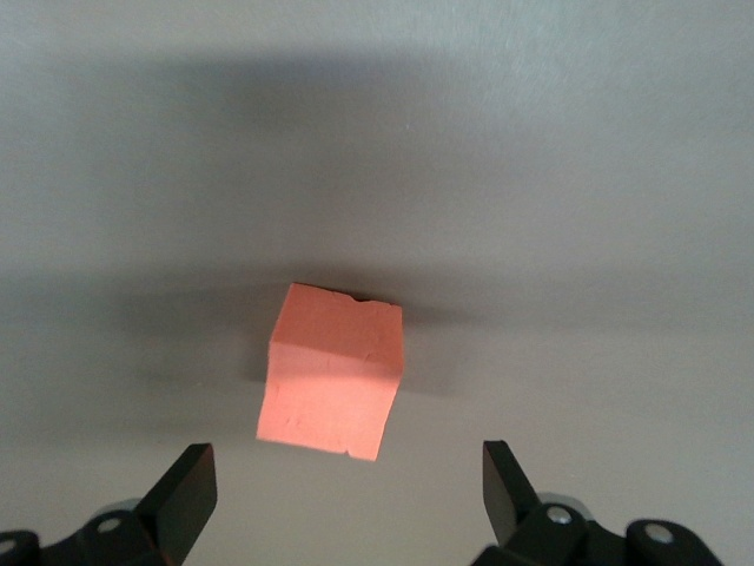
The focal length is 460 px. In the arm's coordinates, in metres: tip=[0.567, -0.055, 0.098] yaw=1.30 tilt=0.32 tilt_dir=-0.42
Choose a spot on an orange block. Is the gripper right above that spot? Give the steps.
Orange block: pixel (336, 347)
Going straight down, the gripper lands at: (360, 369)
Error right in the image ≈ -0.012 m
Error up in the image ≈ 0.007 m
Image right, in the arm's axes = (cos(yaw), sin(yaw)) = (cos(1.30), sin(1.30)) = (0.267, 0.964)
Image up, in the arm's axes = (-sin(yaw), cos(yaw)) = (-0.964, 0.267)
Move = error right * image right + error up * image up = -0.012 * (0.267, 0.964) + 0.007 * (-0.964, 0.267) = (-0.010, -0.010) m
Target = tip + move = (0.567, -0.055) + (-0.010, -0.010) = (0.557, -0.065) m
Distance to move = sqrt((-0.010)^2 + (-0.010)^2) = 0.014 m
Lined up (within 0.02 m)? 0.014 < 0.02, so yes
